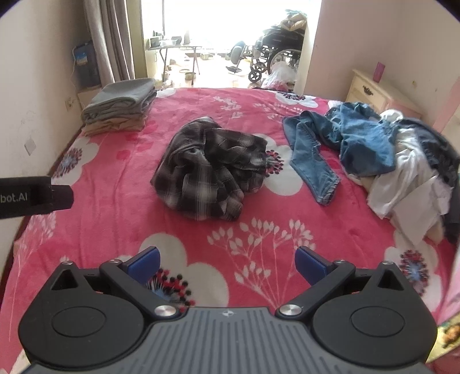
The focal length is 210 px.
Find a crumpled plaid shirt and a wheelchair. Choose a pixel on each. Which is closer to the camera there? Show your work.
Crumpled plaid shirt: pixel (208, 173), depth: about 37.0 cm
Wheelchair: pixel (276, 55), depth: about 176.8 cm
Depths: 37.0 < 176.8
Closer: crumpled plaid shirt
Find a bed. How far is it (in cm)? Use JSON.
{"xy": [121, 207], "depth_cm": 42.6}
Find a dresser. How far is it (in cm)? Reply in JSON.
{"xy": [371, 92], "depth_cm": 113.6}
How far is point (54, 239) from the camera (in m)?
0.36
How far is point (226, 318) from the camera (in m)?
0.06
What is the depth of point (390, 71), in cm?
113.0
